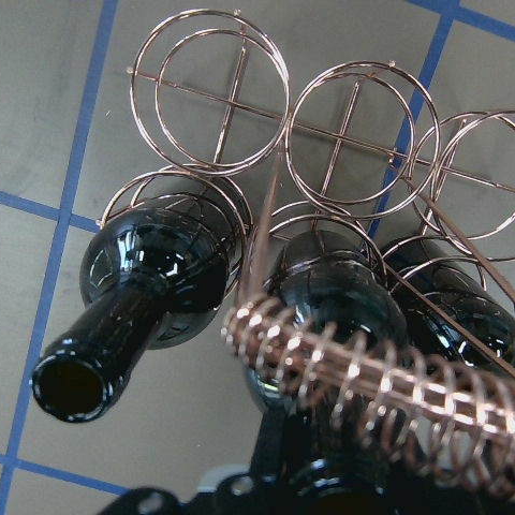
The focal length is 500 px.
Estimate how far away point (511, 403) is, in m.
0.100
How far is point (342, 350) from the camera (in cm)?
11.0
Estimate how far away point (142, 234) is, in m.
0.228
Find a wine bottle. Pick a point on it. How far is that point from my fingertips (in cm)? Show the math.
Where the fingertips would meet: pixel (332, 440), depth ≈ 16.0 cm
Wine bottle: pixel (158, 263), depth ≈ 21.7 cm
Ahead = object depth − fingertip depth = 21.7 − 16.0 = 5.7 cm
Right of the fingertips ≈ -7.2 cm
Down from the fingertips ≈ -5.6 cm
Total distance = √(ahead² + right² + down²) = √(5.7² + (-7.2)² + (-5.6)²) = 10.8 cm
